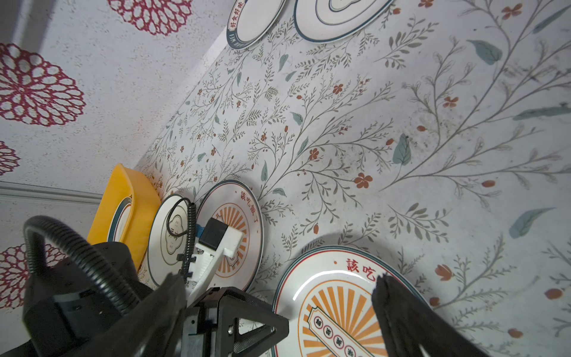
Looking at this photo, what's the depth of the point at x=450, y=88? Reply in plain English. The z-distance from the camera to the point at x=450, y=88 is 7.9 in.
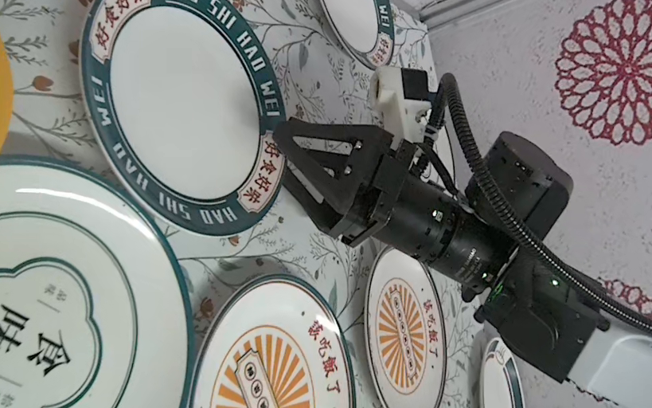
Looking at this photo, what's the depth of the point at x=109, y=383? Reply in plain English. The z-distance from the camera to the point at x=109, y=383 is 12.2 in.
